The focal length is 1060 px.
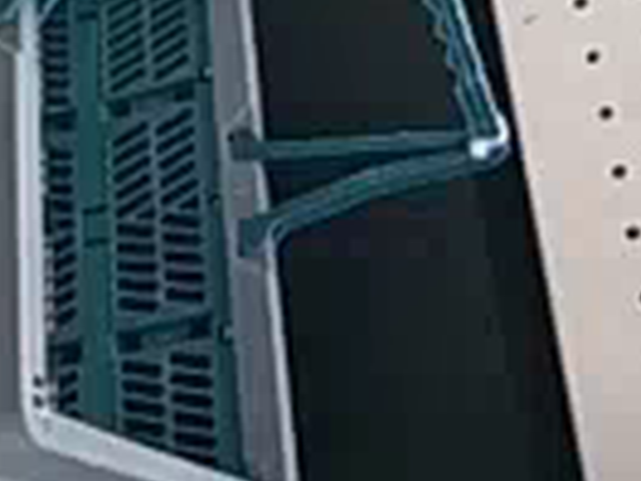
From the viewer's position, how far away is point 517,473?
464mm

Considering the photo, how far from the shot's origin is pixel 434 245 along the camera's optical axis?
51.3 cm

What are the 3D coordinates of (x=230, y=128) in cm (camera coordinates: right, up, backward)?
(-4.0, 5.1, -49.2)

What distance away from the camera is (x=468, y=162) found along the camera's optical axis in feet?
1.47

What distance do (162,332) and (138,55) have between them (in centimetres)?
14.2

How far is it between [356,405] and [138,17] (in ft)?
0.72

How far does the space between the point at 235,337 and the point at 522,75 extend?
17.8cm

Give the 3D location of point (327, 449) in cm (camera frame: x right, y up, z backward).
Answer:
(0.4, -10.0, -50.1)

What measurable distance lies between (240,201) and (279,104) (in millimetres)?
111

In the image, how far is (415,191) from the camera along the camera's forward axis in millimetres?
526

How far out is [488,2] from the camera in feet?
1.73

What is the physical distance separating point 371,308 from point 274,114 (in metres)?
0.13

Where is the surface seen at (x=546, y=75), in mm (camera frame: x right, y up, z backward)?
(105, 76, -483)

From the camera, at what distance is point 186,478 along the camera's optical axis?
0.34 metres

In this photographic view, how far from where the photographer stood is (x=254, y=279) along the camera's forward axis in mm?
463

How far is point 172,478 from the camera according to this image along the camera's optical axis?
0.33m

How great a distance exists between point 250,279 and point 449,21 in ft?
0.47

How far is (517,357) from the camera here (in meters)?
0.48
